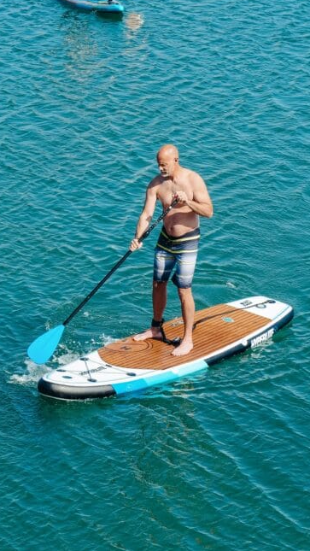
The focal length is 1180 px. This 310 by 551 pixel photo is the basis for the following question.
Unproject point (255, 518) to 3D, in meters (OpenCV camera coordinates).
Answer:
(1.38, 3.33, 16.44)

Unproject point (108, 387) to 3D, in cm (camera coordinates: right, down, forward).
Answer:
(-72, 175, 1867)

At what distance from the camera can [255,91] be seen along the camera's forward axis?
30720 millimetres

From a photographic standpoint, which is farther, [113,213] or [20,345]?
[113,213]

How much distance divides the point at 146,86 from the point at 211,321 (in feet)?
40.5

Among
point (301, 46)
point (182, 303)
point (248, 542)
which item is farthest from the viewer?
point (301, 46)

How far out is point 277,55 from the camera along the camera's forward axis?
33012 mm

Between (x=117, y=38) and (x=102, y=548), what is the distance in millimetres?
21930

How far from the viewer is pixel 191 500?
55.2 feet

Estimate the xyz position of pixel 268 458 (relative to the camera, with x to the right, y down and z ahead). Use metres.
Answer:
(1.67, 2.68, 17.56)

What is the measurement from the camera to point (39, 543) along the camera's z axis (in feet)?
52.3

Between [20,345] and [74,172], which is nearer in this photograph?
[20,345]

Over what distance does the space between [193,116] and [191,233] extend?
11.2 meters

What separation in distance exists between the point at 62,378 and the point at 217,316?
3.36 m

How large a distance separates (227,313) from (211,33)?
15891mm

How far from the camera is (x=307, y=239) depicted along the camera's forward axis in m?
23.6

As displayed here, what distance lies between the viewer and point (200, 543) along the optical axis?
16.0 meters

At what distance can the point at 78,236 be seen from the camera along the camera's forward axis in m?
23.7

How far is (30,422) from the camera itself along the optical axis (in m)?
18.3

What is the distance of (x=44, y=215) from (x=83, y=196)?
1.18 meters

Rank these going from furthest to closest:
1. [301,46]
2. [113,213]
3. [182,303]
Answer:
1. [301,46]
2. [113,213]
3. [182,303]

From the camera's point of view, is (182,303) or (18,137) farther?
(18,137)

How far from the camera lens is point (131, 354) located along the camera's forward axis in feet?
64.0
